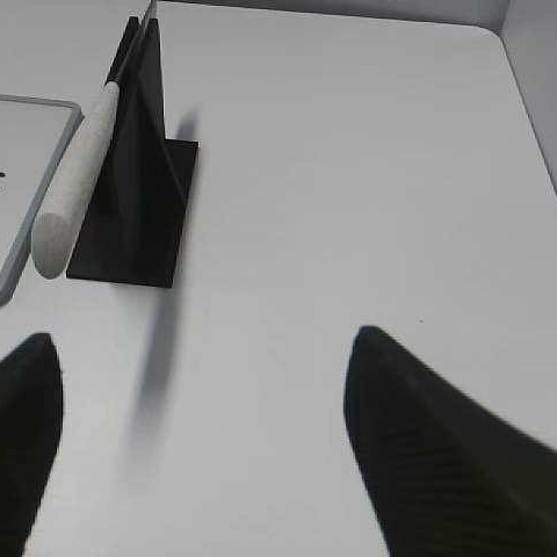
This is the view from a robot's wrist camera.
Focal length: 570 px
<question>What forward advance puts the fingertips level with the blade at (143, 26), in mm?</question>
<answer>324 millimetres.</answer>
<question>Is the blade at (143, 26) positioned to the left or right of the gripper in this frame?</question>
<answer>Left.</answer>
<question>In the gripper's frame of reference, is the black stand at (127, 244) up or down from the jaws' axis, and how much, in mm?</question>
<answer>76 millimetres down.</answer>
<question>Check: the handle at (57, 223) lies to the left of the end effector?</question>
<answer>Yes.</answer>
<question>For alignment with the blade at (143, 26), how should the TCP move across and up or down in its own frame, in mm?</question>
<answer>38 millimetres left, 55 millimetres up.</answer>
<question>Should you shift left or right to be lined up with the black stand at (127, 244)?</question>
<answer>Left.</answer>
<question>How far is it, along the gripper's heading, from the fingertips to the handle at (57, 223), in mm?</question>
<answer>138 millimetres.</answer>
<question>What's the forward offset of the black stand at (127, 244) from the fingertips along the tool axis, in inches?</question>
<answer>9.9 inches.</answer>
